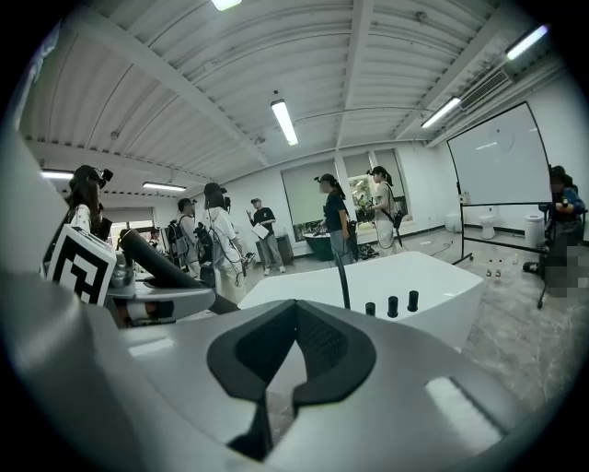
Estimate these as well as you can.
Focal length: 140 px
Operator: Give me the range from the camera to point (x=367, y=148). In metres, please. Tell me briefly.
Robot: Looks like 3.16 m.
Operator: Find the distance between point (x=282, y=137) and the camera. In metres, please. Tell me briefly.
Robot: About 2.57 m from the camera.
Operator: closest to cam between point (x=321, y=156) and point (x=178, y=303)? Tell me briefly.
Robot: That would be point (x=178, y=303).
Operator: Distance of point (x=321, y=156) relative to point (x=305, y=141) in metres? Tell me briefly.
Robot: 0.69 m
Operator: camera distance: point (x=395, y=319) less than point (x=305, y=141)? (Y/N)
Robot: Y.
Operator: Estimate depth: point (x=307, y=280). In metres, please. Tell me briefly.
Robot: About 1.06 m from the camera.
